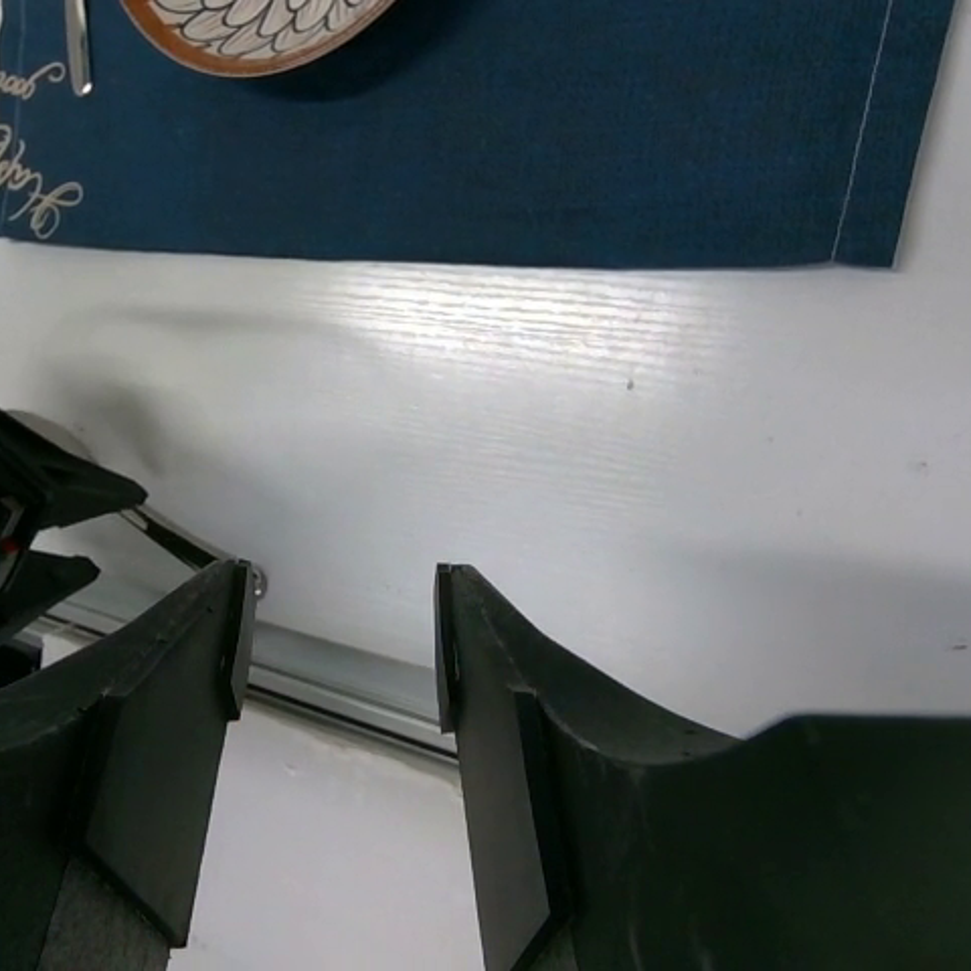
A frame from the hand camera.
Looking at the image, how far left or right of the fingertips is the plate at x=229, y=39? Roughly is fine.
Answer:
Lining my fingers up with the plate at x=229, y=39 takes a sideways move of 6 cm left.
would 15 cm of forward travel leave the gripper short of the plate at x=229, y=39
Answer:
Yes.
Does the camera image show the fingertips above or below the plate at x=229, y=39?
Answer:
The fingertips appear below the plate at x=229, y=39 in the camera image.
